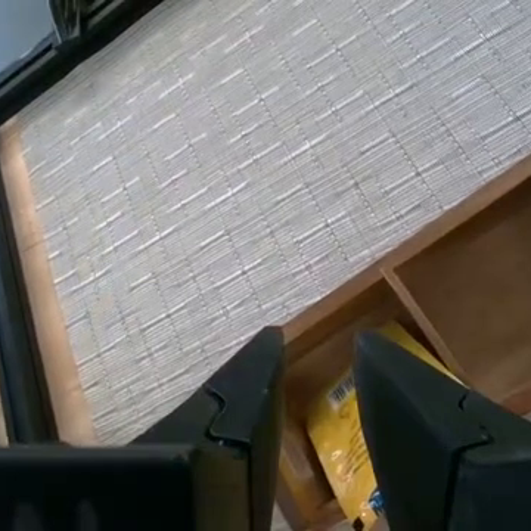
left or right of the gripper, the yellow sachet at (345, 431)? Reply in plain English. Pretty sure it's right.
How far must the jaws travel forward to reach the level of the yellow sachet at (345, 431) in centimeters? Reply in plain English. Close to 7.0 centimetres.
